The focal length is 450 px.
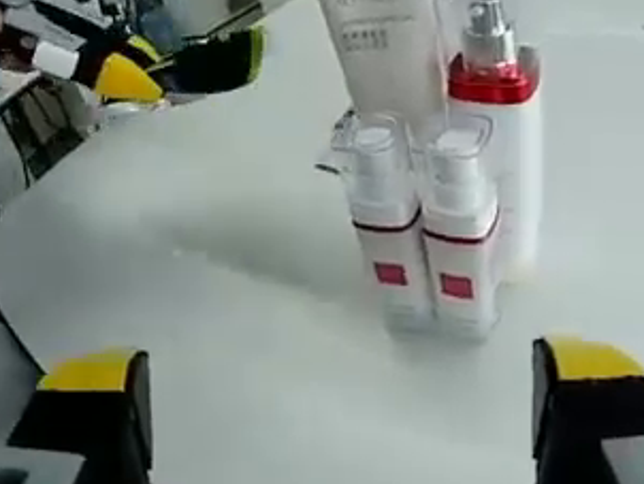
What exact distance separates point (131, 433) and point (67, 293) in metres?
0.314

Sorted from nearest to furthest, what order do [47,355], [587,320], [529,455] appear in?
[529,455] → [587,320] → [47,355]

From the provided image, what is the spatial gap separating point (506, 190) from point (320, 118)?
280mm

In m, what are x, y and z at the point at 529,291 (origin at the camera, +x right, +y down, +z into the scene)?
(0.115, 0.032, 0.234)

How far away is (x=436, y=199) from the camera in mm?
167

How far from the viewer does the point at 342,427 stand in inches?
8.35

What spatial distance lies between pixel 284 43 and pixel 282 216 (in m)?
0.414

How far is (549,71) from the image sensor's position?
1.275 feet

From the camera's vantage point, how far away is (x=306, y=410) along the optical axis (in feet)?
0.736

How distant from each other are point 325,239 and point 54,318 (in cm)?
23.3

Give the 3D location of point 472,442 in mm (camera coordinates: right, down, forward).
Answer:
(67, 97, 187)

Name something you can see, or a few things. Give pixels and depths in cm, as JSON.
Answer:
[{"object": "red collar", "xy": [495, 84], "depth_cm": 16.1}, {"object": "white tube", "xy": [376, 22], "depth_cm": 18.2}]

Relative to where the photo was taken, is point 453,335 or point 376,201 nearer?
point 376,201

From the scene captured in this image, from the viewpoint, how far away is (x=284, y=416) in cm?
22.5

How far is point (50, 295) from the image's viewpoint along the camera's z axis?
34.6cm

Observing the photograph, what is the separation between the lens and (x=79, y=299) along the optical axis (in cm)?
33.2

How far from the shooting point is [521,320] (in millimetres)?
224

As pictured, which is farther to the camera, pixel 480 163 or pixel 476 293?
pixel 476 293
